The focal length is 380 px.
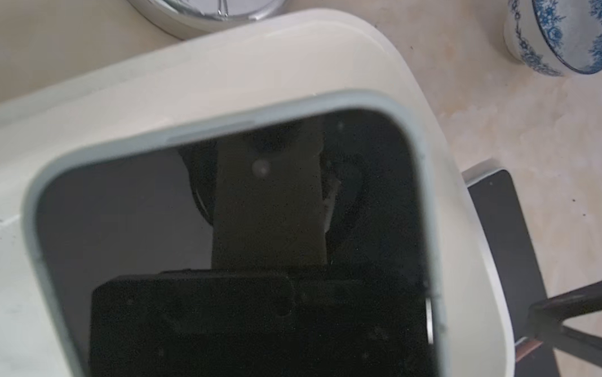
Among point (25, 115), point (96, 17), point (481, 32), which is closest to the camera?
point (25, 115)

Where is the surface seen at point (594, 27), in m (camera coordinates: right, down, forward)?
(0.279, -0.144, 0.393)

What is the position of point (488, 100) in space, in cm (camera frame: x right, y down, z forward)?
(18.1, -7.9, 38.9)

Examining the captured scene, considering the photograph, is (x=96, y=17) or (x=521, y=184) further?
(x=521, y=184)

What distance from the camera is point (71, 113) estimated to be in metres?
0.17

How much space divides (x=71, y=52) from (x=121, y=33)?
34mm

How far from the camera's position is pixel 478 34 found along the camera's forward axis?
39.2 centimetres

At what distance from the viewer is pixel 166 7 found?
23.9cm

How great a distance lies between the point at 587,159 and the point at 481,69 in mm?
171

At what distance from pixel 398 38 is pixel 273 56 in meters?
0.16

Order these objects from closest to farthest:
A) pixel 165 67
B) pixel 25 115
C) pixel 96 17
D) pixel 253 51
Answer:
pixel 25 115, pixel 165 67, pixel 253 51, pixel 96 17

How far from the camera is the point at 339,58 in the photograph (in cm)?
23.4

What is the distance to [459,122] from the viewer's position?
369mm

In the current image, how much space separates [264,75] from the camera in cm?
24.6

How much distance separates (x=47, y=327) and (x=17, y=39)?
0.530ft

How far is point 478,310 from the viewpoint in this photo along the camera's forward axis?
0.27 m

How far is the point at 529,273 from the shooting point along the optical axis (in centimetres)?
38.4

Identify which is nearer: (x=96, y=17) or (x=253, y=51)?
(x=253, y=51)

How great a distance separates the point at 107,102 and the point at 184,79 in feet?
0.13

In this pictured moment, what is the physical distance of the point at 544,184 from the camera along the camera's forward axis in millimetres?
412

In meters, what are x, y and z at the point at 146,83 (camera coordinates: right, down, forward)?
(-0.076, -0.047, 0.182)

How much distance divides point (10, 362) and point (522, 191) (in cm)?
44.2

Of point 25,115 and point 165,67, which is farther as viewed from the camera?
point 165,67
